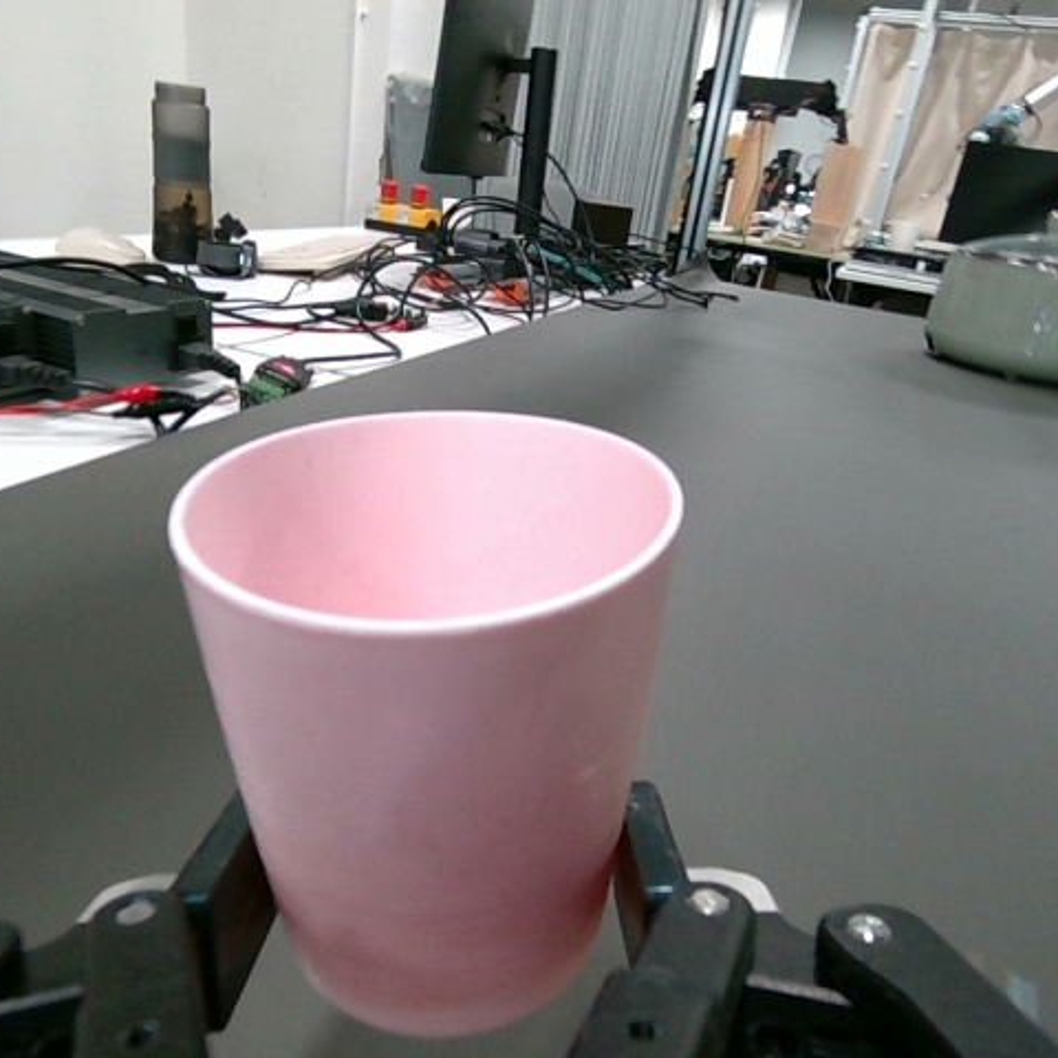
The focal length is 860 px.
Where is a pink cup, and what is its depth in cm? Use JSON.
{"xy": [430, 589], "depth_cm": 15.2}
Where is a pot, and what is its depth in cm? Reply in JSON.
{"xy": [1056, 307], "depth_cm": 98.9}
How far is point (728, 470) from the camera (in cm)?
56.7
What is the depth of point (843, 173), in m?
2.827
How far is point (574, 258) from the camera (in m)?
1.303
